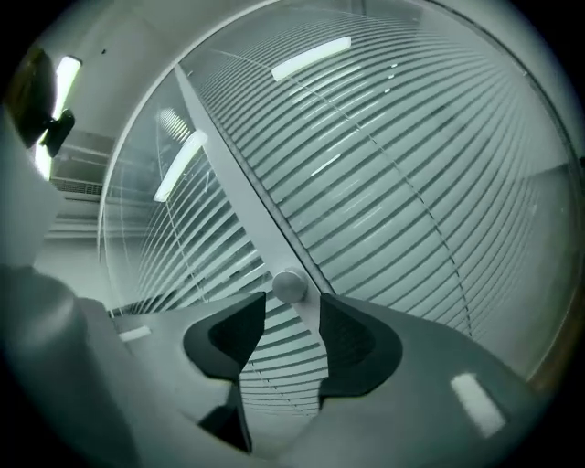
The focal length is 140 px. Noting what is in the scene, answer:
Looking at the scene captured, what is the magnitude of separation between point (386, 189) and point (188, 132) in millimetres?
376

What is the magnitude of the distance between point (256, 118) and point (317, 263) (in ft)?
0.71

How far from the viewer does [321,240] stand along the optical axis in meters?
0.15

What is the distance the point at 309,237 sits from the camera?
0.15 meters

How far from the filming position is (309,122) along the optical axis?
0.501 feet

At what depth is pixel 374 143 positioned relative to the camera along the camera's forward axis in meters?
0.13

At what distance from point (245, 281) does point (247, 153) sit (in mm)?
177

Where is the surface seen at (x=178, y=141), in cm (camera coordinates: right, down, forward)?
(-25.8, -20.3, 22.8)

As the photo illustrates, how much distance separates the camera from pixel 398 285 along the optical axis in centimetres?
12.3

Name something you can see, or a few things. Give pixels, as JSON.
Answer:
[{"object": "knob", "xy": [290, 285]}]

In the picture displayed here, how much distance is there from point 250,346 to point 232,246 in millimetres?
134

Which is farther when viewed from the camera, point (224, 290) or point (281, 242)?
point (224, 290)

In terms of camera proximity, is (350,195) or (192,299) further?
(192,299)

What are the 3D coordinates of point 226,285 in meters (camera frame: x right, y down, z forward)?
(-0.098, 0.082, 0.186)

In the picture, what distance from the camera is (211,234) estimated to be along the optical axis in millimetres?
194

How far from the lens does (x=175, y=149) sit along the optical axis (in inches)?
9.05

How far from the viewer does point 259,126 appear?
0.547 ft

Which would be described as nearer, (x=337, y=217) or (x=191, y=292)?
(x=337, y=217)
